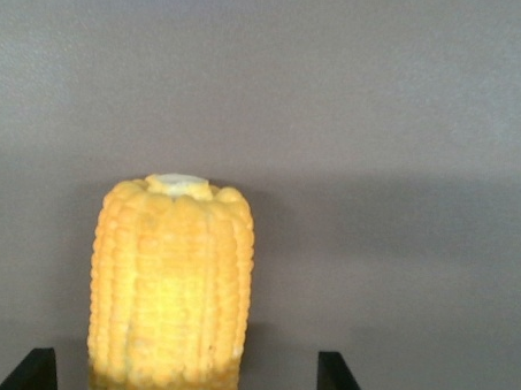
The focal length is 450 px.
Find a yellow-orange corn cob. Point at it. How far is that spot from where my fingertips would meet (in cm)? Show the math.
Where the fingertips would meet: pixel (191, 361), depth: about 16.4 cm
Yellow-orange corn cob: pixel (168, 314), depth: about 12.3 cm
Forward = object depth - fingertip depth = 12.3 - 16.4 = -4.1 cm
Right of the fingertips: about -0.4 cm
Down from the fingertips: about -2.8 cm
Total distance = sqrt(forward^2 + right^2 + down^2) = sqrt((-4.1)^2 + (-0.4)^2 + (-2.8)^2) = 5.0 cm
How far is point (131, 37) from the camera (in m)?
0.153
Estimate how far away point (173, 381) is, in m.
0.127
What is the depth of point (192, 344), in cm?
12.6
